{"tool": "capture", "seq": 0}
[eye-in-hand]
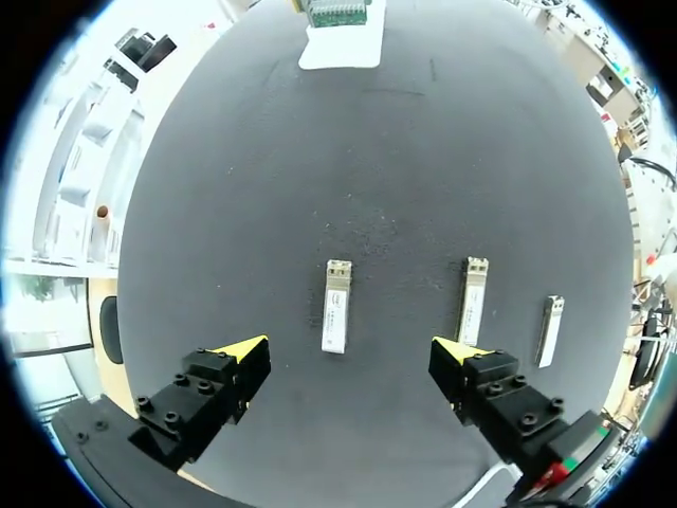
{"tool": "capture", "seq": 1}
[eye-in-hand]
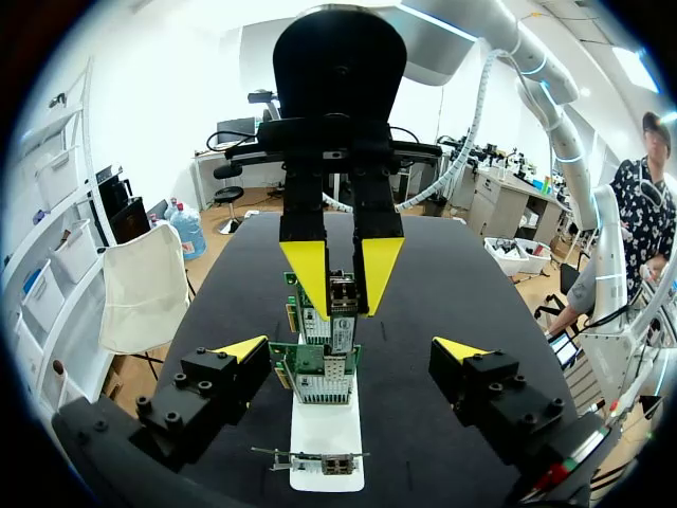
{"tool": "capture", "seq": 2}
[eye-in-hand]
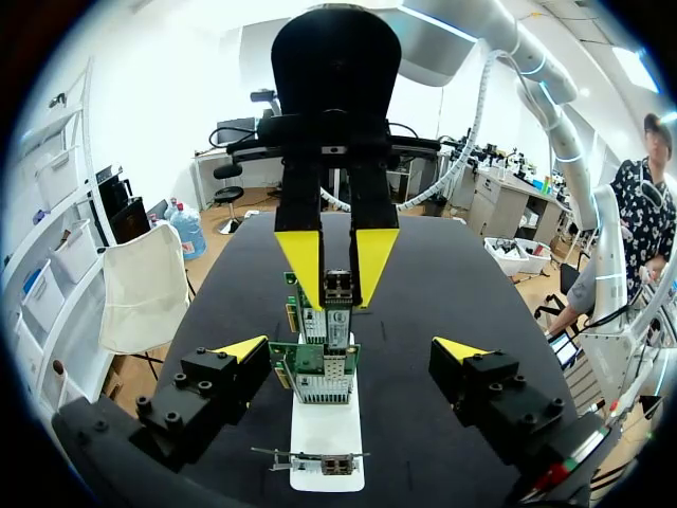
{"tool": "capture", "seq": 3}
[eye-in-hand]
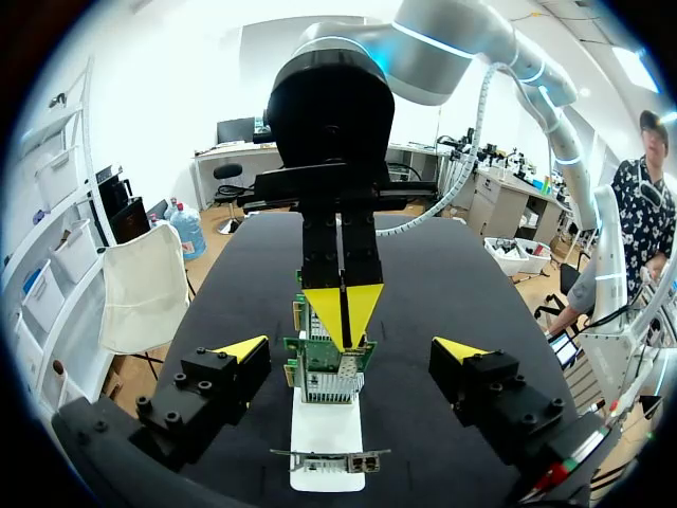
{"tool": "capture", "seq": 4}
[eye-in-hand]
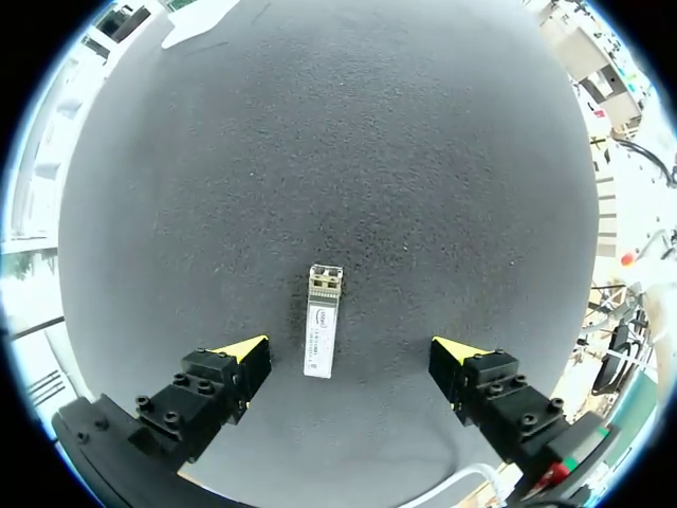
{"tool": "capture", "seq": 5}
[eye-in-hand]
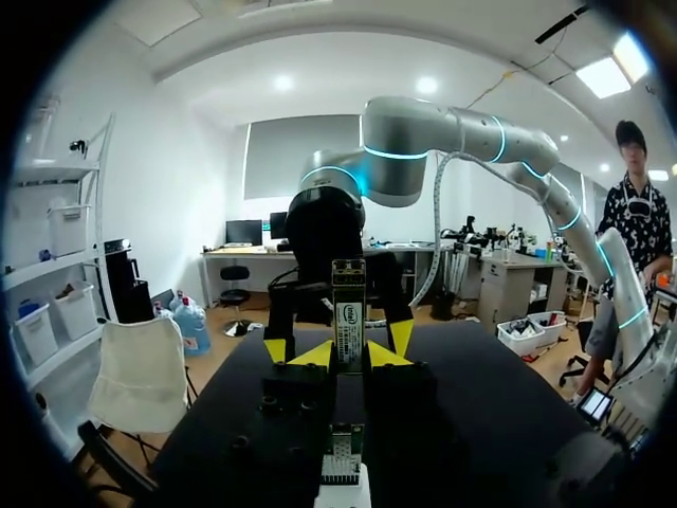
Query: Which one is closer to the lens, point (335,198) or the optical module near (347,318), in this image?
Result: the optical module near (347,318)
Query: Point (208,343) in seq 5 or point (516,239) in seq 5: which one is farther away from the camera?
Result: point (516,239) in seq 5
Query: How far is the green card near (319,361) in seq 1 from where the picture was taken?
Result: 0.16 metres
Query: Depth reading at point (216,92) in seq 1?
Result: 2.02 metres
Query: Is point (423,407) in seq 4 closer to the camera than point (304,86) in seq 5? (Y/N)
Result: Y
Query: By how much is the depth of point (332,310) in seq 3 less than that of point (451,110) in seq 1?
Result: 2.09 metres
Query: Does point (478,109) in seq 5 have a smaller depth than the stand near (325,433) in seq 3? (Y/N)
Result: N
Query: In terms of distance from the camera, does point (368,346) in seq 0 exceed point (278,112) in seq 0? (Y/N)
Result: N
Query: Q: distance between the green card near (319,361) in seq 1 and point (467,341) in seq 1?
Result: 0.27 metres
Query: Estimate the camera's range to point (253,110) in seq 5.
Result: 2.30 metres
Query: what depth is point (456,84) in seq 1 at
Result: 1.98 metres
